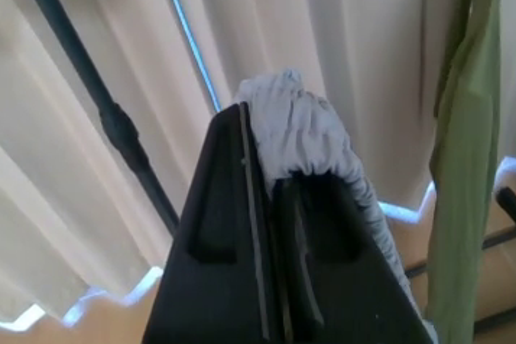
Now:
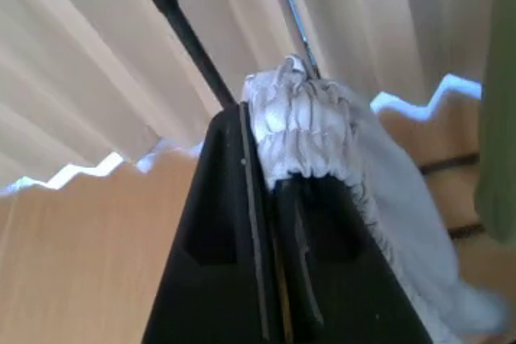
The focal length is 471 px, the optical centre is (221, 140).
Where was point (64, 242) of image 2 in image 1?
out of view
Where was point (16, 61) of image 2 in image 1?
out of view
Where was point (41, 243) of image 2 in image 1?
out of view
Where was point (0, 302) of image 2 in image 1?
out of view
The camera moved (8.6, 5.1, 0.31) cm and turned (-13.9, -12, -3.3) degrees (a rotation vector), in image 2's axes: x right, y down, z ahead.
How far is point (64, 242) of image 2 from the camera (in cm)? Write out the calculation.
In image 1: out of view, so can't triangulate
Depth ≈ 148.5 cm
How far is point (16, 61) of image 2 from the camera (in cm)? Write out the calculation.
In image 1: out of view, so can't triangulate
Depth ≈ 97.5 cm
